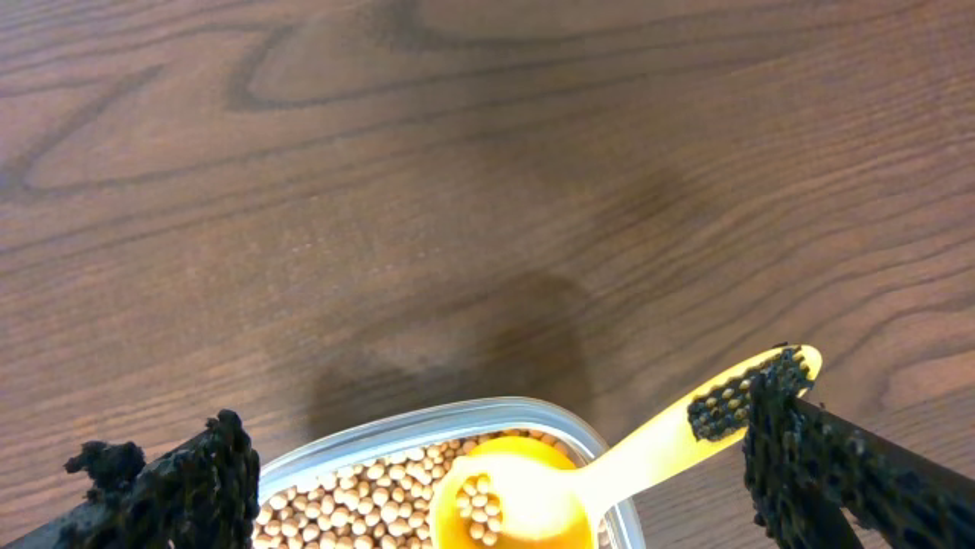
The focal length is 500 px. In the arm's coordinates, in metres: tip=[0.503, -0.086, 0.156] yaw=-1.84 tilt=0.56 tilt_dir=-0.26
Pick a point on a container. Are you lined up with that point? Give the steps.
Container: pixel (459, 420)
Spot straight below the gripper: (485, 398)
Offset right in the image: about -0.009 m
Offset up in the image: about -0.008 m
Image right, in the arm's axes = (cos(yaw), sin(yaw)) = (cos(-1.84), sin(-1.84)) = (-0.266, -0.964)
Image up, in the arm's axes = (-sin(yaw), cos(yaw)) = (0.964, -0.266)
Move = offset right * image right + offset up * image up = -0.009 * (-0.266, -0.964) + (-0.008) * (0.964, -0.266) = (-0.005, 0.011) m
New position = tip + move = (0.503, -0.086) + (-0.005, 0.011) = (0.498, -0.075) m
Distance to move = sqrt((-0.005)^2 + 0.011^2) = 0.012 m
Lined up (within 0.02 m)? 0.012 < 0.02, so yes
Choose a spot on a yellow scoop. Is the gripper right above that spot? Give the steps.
Yellow scoop: pixel (556, 496)
Spot straight below the gripper: (485, 398)
Offset right in the image: about 0.026 m
Offset up in the image: about -0.034 m
Image right, in the arm's axes = (cos(yaw), sin(yaw)) = (cos(-1.84), sin(-1.84)) = (-0.266, -0.964)
Image up, in the arm's axes = (-sin(yaw), cos(yaw)) = (0.964, -0.266)
Move = offset right * image right + offset up * image up = 0.026 * (-0.266, -0.964) + (-0.034) * (0.964, -0.266) = (-0.040, -0.016) m
New position = tip + move = (0.503, -0.086) + (-0.040, -0.016) = (0.463, -0.102) m
Distance to move = sqrt((-0.040)^2 + (-0.016)^2) = 0.043 m
Lined up (within 0.02 m)? 0.043 >= 0.02, so no
